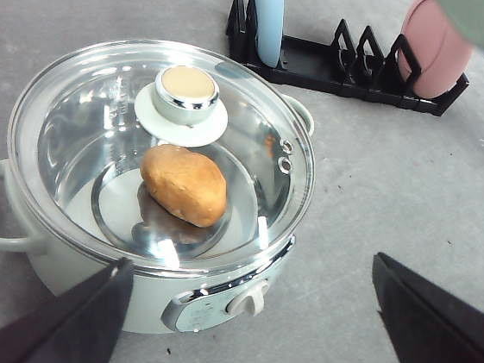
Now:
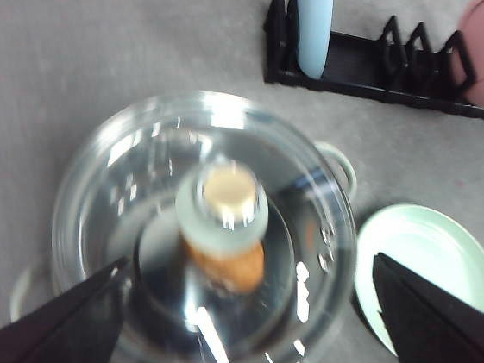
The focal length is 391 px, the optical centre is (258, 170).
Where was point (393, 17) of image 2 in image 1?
[343, 21]
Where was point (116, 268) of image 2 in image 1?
on the gripper
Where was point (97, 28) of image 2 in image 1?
[65, 23]
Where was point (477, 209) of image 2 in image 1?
[434, 185]
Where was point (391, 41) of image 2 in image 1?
[343, 46]
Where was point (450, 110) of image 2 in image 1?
[401, 104]
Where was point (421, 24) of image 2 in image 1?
[368, 27]
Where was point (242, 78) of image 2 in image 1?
hidden
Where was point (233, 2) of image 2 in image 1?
[197, 11]
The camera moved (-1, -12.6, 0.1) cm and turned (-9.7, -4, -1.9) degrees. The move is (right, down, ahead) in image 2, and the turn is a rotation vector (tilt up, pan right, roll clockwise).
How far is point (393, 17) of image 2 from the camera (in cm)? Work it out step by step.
Match in image 1: (343, 21)
Lens distortion: small
Corrected for the turn = (343, 21) rotated by (9.7, 4, 1.9) degrees = (387, -61)
Disparity in y = -61 - 17 = -78 px
Pixels from centre = -61 - 170 = -231 px
Depth = (focal length * move down - pixels from centre * move ahead) / disparity = (391 * (-12.6) - (-231) * 0.1) / (-78) = (-4926.6 - (-23.1)) / (-78) = -4903.5 / (-78) = 62.9 cm
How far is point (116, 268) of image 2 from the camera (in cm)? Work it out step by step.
Match in image 1: it moves with the camera, so can't triangulate
Estimated depth ≈ 11.5 cm
